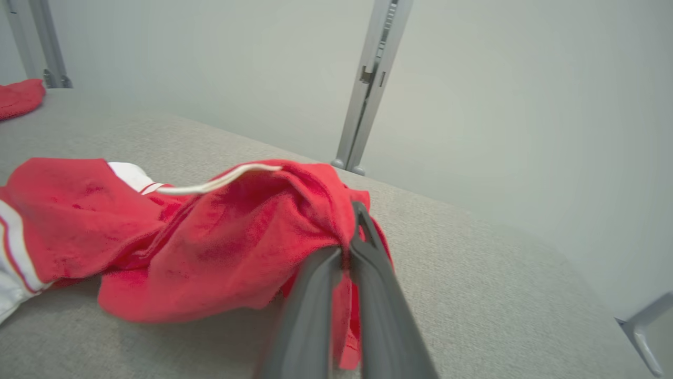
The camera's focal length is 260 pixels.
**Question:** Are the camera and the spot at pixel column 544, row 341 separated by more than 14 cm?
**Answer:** Yes.

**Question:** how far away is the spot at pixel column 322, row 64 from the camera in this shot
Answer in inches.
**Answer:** 25.5 in.

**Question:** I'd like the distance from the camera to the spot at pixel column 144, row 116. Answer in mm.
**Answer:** 450 mm.

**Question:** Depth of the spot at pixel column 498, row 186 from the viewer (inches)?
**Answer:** 27.0 in.

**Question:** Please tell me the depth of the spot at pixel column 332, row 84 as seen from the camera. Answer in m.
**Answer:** 0.666 m.

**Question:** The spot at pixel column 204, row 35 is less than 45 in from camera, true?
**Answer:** Yes.

